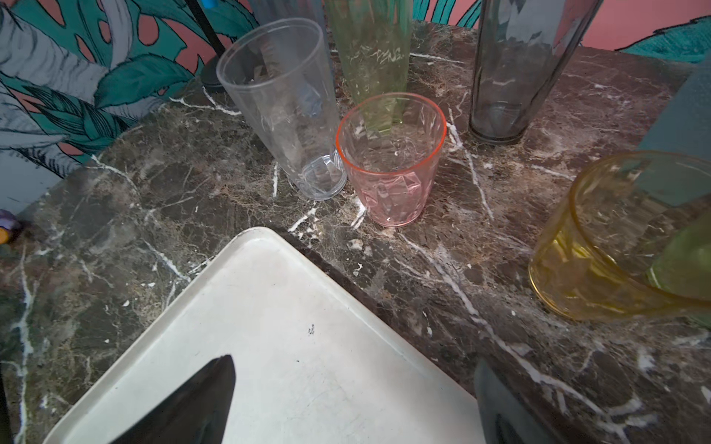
Query: find the forward offset of the tray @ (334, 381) from the fingertips along the gripper's pointing direction
Result: around 6.6 cm
Query: Point the gripper at the tray: going by the camera picture, up or down?
Result: down
Query: teleop check: sideways distance from claw to the tray?
Result: left: 1.2 cm
